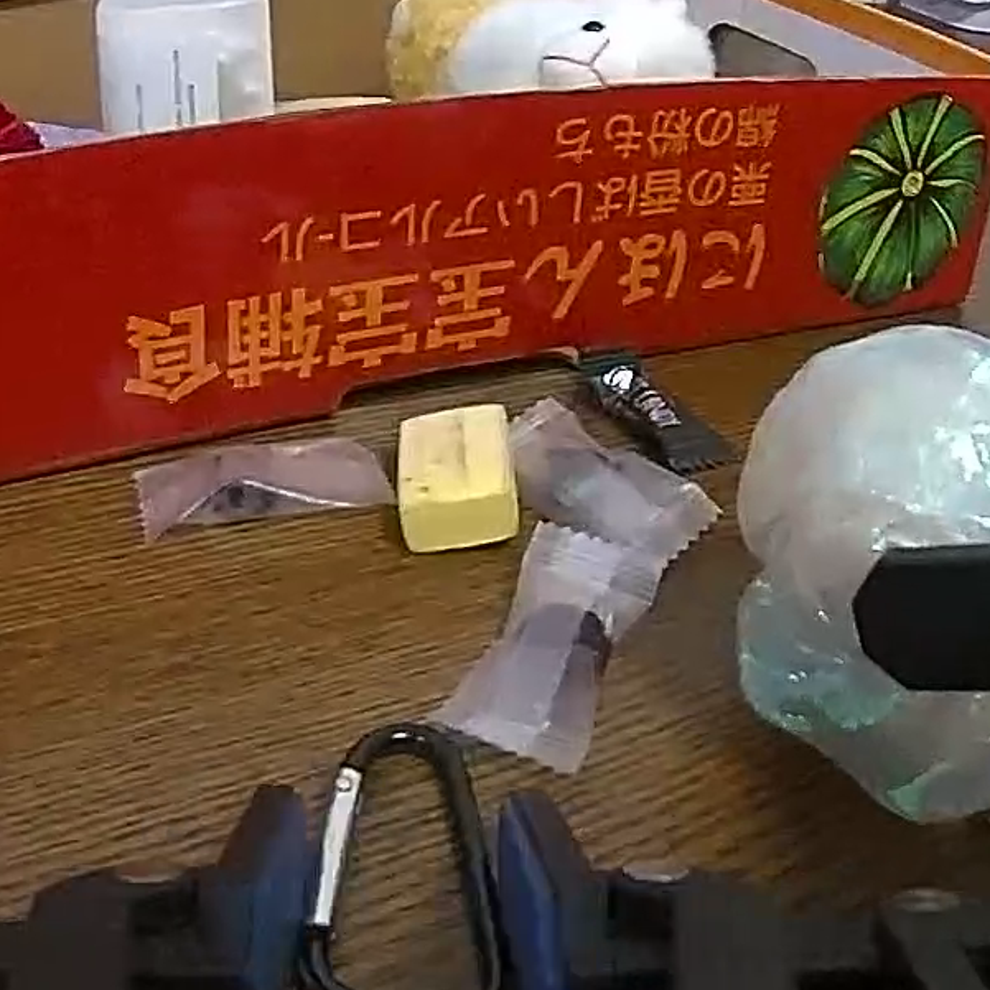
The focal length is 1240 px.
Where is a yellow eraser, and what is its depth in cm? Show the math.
Position in the image: (452, 480)
Opposite edges: (393, 486), (516, 471)
Size in the image = √((516 - 393)² + (486 - 471)²) = 124 px
True size ≈ 2.3 cm
Depth = focal length · true size / size in the image = 1240 · 2.3 / 124 = 23.0 cm
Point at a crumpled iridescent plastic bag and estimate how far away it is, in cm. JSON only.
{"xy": [929, 442], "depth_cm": 15.5}
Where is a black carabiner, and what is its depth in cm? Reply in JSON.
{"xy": [406, 873], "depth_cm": 17.4}
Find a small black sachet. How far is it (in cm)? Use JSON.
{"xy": [651, 414], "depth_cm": 26.6}
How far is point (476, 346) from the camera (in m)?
0.278
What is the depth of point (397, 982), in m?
0.159
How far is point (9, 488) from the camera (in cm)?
25.3
